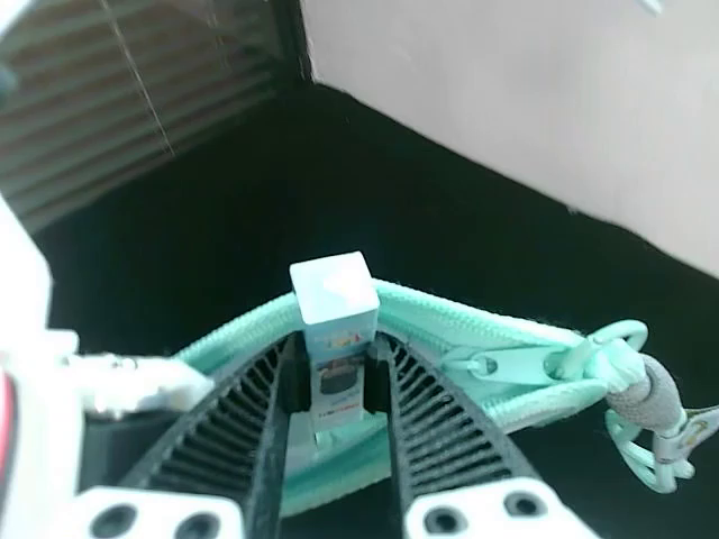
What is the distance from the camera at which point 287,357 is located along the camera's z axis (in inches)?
4.76

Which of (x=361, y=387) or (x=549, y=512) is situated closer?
(x=549, y=512)

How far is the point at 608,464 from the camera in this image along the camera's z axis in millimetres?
288

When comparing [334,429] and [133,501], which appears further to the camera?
[334,429]

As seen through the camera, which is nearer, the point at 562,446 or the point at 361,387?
the point at 361,387

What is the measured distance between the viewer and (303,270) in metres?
0.124

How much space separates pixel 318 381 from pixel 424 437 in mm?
48

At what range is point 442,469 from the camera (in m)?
0.086

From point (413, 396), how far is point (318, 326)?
0.087ft

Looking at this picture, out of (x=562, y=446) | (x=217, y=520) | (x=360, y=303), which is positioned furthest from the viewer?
(x=562, y=446)

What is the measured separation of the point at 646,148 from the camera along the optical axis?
399mm

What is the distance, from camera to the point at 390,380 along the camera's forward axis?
4.55 inches

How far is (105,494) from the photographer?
7.3cm

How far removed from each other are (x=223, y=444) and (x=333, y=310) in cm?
3.7

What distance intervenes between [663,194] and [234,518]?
424mm

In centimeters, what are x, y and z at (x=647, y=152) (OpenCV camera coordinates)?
(22.8, -8.7, 39.9)

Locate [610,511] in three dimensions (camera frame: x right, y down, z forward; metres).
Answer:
(0.136, 0.132, 0.273)

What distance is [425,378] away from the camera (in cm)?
11.1

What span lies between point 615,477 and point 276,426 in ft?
0.836

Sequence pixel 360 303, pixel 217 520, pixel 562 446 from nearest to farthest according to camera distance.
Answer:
pixel 217 520, pixel 360 303, pixel 562 446

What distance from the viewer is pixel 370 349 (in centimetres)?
12.6

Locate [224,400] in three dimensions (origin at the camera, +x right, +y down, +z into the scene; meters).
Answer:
(-0.026, 0.027, 0.103)
